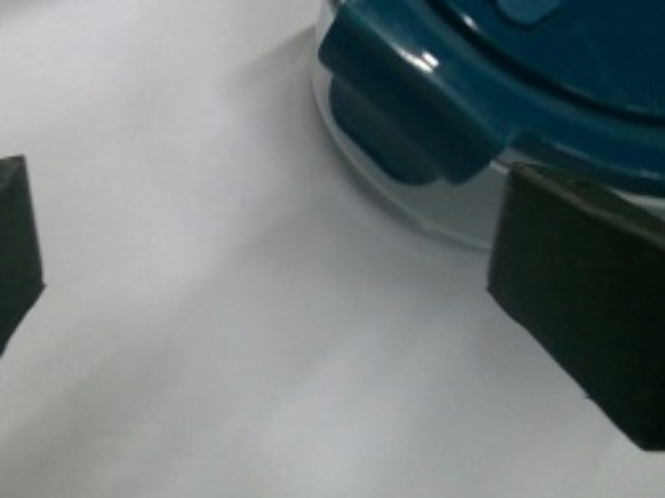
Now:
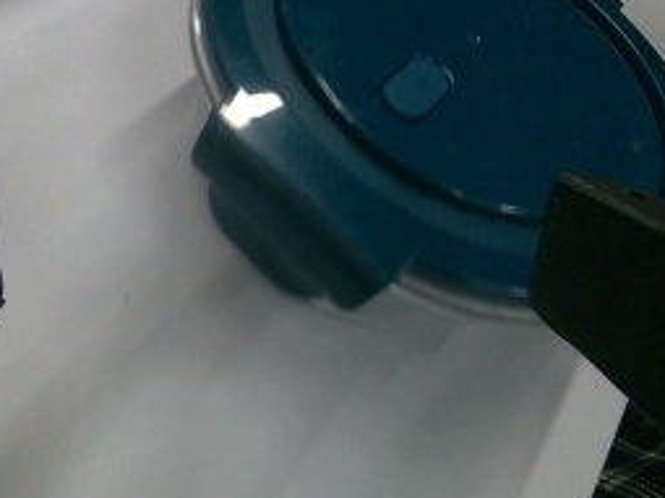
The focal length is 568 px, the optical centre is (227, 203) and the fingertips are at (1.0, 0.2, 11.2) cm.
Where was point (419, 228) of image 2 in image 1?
[530, 111]
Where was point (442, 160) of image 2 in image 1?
[554, 58]
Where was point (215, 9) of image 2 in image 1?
out of view
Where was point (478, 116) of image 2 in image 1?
[591, 27]
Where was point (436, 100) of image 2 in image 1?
[548, 12]
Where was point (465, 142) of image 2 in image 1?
[577, 46]
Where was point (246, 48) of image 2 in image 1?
out of view
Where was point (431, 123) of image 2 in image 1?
[543, 30]
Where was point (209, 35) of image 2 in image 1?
out of view
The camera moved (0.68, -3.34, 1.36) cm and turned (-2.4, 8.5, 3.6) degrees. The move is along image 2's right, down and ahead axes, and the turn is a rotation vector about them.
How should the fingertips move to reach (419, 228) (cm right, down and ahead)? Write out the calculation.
Match in image 1: (530, 111)
Lens distortion: small
Corrected for the turn = (530, 111) rotated by (2.4, -8.5, -3.6) degrees = (424, 78)
Parallax in y = 78 - 228 = -150 px
Pixels from centre = 78 - 203 = -125 px
Depth = (focal length * move down - pixels from centre * move ahead) / parallax = (568 * (-3.34) - (-125) * 1.36) / (-150) = (-1897.12 - (-170)) / (-150) = -1727.12 / (-150) = 11.5 cm
Right of the camera = (x - centre x) * depth / focal length = (419 - 227) * 11.5 / 568 = 3.9 cm
Down from the camera = (y - centre y) * depth / focal length = (228 - 203) * 11.5 / 568 = 0.5 cm
From the fingertips = (right, down, depth) - fingertips = (3.9, 0.5, 11.5) - (1.0, 0.2, 11.2) = (2.9, 0.3, 0.3) cm
Between the fingers? maybe
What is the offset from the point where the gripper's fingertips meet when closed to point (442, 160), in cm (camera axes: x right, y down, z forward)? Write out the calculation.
Match in image 1: (554, 58)
Lens distortion: small
Corrected for the turn = (554, 58) rotated by (2.4, -8.5, -3.6) degrees = (443, 27)
Parallax in y = 27 - 160 = -133 px
Pixels from centre = 27 - 203 = -176 px
Depth = (focal length * move down - pixels from centre * move ahead) / parallax = (568 * (-3.34) - (-176) * 1.36) / (-133) = (-1897.12 - (-239.36)) / (-133) = -1657.76 / (-133) = 12.5 cm
Right of the camera = (x - centre x) * depth / focal length = (442 - 227) * 12.5 / 568 = 4.7 cm
Down from the camera = (y - centre y) * depth / focal length = (160 - 203) * 12.5 / 568 = -0.9 cm
From the fingertips = (right, down, depth) - fingertips = (4.7, -0.9, 12.5) - (1.0, 0.2, 11.2) = (3.7, -1.1, 1.3) cm
Between the fingers? no
